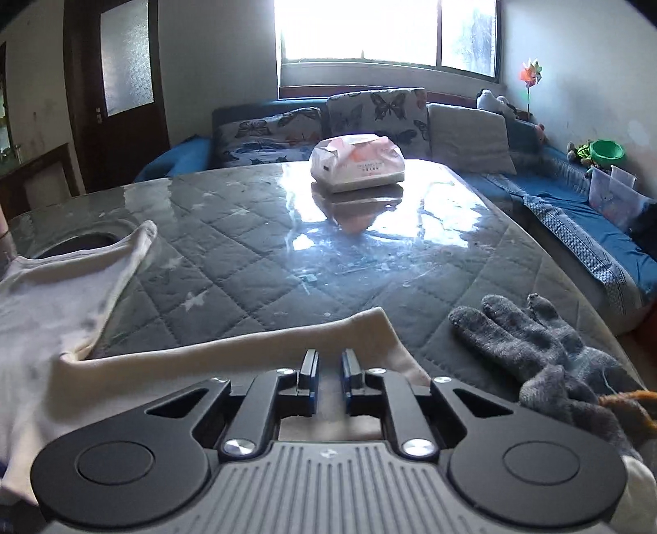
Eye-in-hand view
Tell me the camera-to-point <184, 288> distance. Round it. Approximately 24 cm
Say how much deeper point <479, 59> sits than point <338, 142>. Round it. Approximately 165 cm
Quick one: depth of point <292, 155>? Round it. Approximately 153 cm
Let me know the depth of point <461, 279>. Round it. Approximately 24 cm
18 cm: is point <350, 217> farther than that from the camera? Yep
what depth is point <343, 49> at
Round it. Approximately 204 cm
